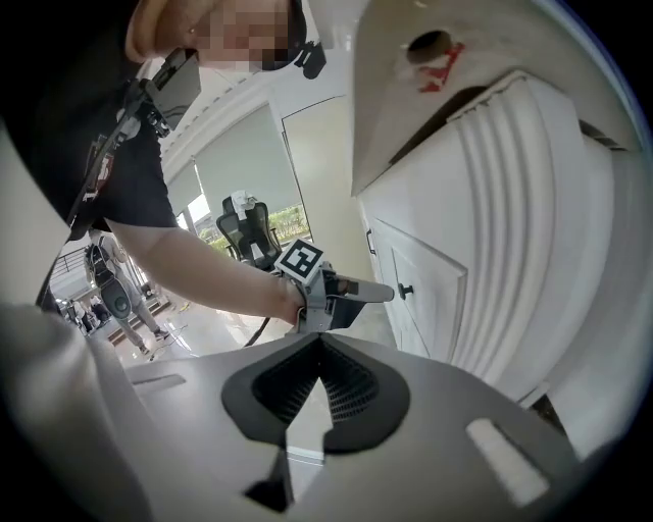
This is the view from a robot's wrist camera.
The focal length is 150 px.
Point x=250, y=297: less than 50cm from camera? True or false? True.
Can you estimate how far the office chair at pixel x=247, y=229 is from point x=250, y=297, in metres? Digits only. 1.418
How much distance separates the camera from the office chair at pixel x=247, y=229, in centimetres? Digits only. 143.1
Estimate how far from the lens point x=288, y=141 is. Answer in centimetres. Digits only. 126.6
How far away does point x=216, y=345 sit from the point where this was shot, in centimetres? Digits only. 121.9
